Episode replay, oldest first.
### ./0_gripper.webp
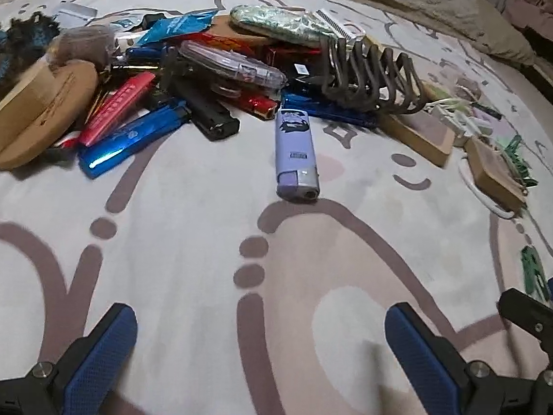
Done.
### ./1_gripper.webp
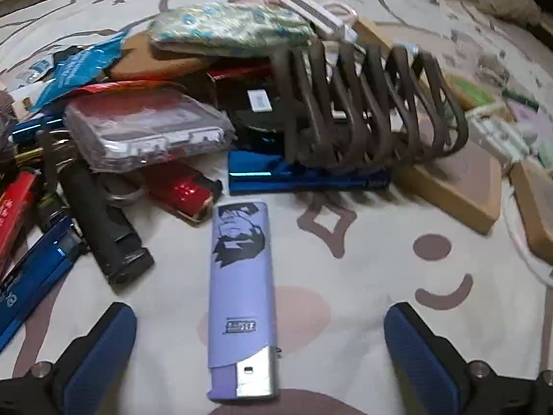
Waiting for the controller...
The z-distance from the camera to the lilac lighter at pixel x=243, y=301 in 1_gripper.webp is ten centimetres.
